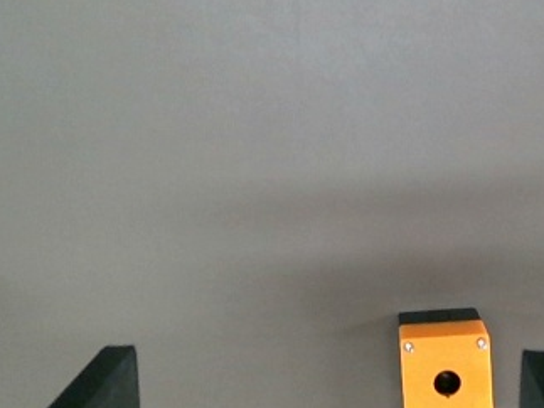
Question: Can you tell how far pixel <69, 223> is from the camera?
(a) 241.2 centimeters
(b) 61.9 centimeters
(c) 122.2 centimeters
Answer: b

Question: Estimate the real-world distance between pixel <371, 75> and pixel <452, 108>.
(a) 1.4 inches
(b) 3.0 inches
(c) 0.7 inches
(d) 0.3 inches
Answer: b

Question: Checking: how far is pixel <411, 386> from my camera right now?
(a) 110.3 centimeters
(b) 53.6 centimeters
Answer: b

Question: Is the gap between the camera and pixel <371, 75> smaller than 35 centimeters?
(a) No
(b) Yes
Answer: a

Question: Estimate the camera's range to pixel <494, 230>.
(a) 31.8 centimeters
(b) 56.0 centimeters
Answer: b

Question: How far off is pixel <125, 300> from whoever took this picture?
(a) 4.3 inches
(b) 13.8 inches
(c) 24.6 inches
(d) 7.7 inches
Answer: c

